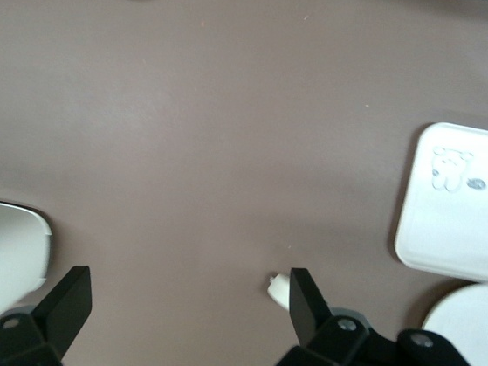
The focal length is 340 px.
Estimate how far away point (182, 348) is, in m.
0.539
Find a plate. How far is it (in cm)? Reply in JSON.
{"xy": [463, 327], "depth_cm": 51.6}
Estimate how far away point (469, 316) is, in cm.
51.4
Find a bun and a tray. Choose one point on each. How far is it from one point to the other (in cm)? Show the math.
Bun: at (278, 290), depth ≈ 52.5 cm
Tray: at (447, 201), depth ≈ 50.8 cm
Gap in the image plane ≈ 29.0 cm
Depth gap = 52.5 - 50.8 = 1.7 cm
Straight-line distance = √(gap in the image plane² + depth gap²) = √(29.0² + 1.7²) = 29.0 cm
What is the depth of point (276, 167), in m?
0.518
